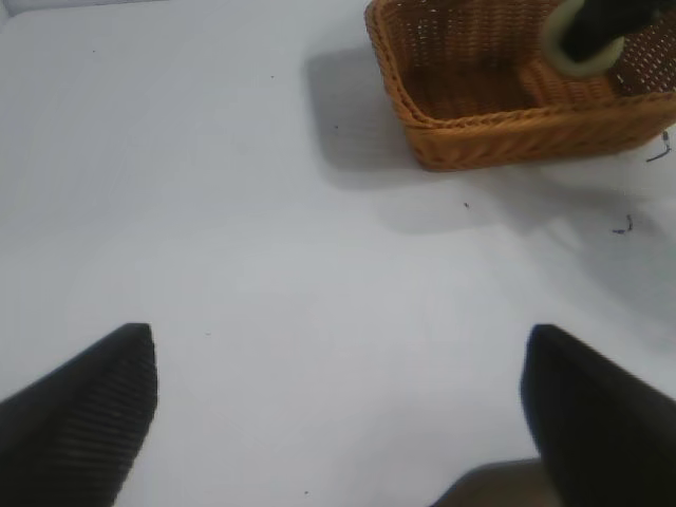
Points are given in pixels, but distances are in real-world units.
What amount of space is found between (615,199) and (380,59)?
213 millimetres

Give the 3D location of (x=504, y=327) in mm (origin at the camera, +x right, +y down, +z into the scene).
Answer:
(106, 59, 365)

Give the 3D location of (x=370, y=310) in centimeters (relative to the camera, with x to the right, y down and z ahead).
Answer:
(1.7, 4.8, 37.4)

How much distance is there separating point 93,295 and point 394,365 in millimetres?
216

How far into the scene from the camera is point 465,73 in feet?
1.697

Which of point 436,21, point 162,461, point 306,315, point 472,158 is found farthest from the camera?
point 436,21

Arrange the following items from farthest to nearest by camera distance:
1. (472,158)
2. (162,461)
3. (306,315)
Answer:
(472,158), (306,315), (162,461)

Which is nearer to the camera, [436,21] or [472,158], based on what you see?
[472,158]

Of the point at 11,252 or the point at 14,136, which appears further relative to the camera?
the point at 14,136

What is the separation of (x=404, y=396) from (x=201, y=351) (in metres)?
0.134

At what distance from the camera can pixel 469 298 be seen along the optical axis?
378mm

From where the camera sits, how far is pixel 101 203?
43.4cm

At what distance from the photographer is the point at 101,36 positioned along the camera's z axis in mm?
565

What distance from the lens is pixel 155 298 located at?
1.258 ft

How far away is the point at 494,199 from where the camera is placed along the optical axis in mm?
430

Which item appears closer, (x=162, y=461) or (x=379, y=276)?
(x=162, y=461)

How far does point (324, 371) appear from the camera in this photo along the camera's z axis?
34.8 cm

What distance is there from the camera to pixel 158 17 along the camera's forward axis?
1.913 ft

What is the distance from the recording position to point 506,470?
30.9 cm

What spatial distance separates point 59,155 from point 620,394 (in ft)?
1.586

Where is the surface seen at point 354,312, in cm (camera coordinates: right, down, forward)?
(0.7, 5.0, 37.3)

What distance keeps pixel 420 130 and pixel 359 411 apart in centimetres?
19.2

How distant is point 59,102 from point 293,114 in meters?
0.217
